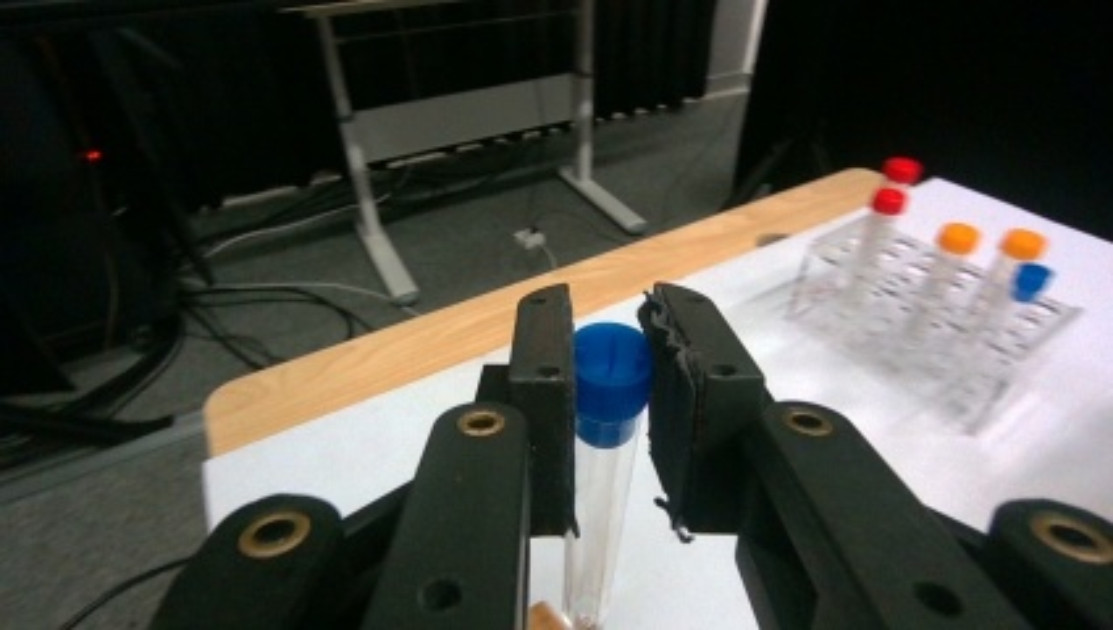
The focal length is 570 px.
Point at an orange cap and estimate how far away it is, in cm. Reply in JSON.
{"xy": [956, 240], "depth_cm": 34.7}
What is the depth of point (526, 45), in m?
1.98
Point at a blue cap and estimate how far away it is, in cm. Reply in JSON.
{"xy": [612, 347], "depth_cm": 9.3}
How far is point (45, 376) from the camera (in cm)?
113.5
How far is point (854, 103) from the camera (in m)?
1.38
